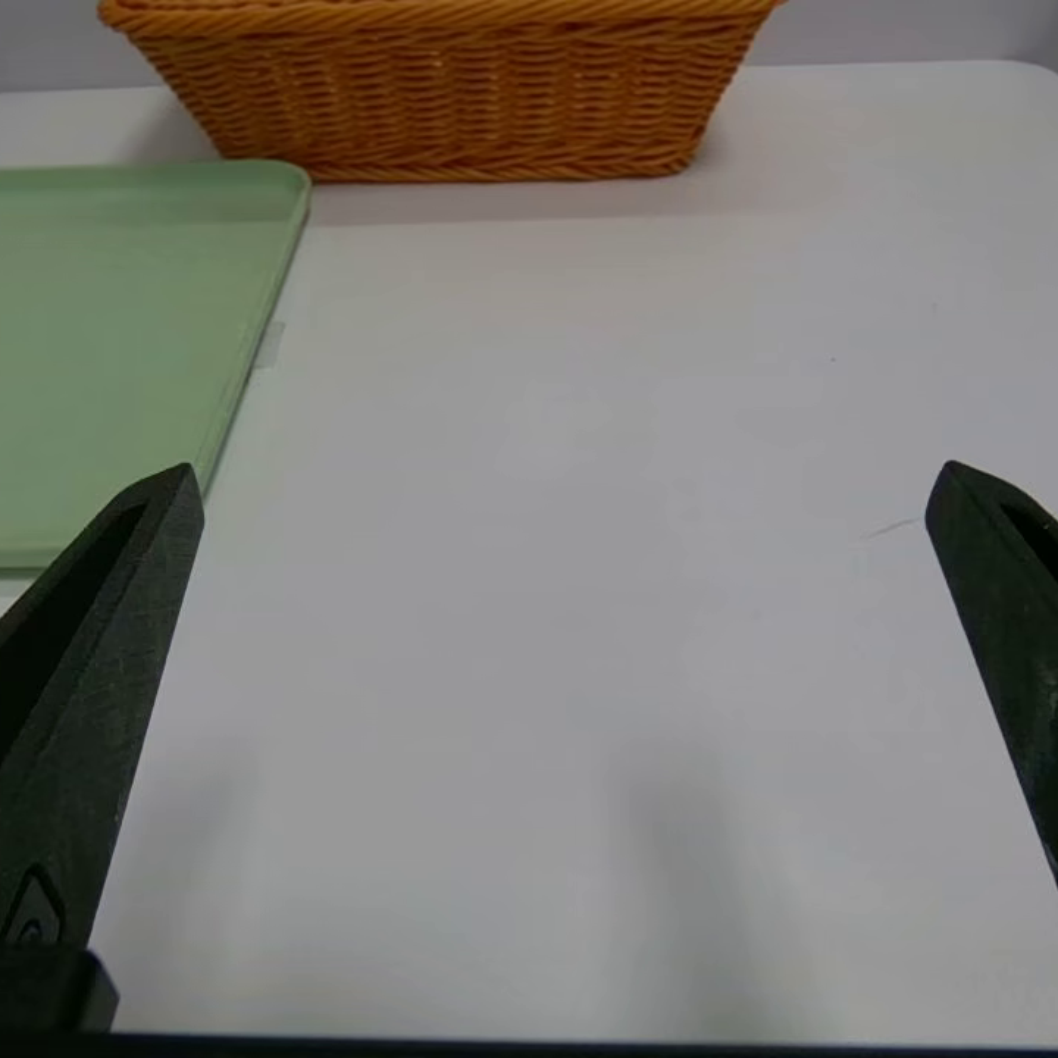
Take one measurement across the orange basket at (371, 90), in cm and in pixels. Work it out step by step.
Actual size: about 24.0 cm
Edge pixels: (175, 91), (722, 91)
Size in the image = 722 - 175 = 547 px
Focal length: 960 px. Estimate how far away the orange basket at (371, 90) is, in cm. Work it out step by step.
Depth = focal length * actual size / size in the image = 960 * 24.0 / 547 = 42.1 cm
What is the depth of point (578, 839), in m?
0.202
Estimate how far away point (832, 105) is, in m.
0.515
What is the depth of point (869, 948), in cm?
18.2
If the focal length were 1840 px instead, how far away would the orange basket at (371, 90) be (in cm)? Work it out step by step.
Depth = focal length * actual size / size in the image = 1840 * 24.0 / 547 = 80.7 cm
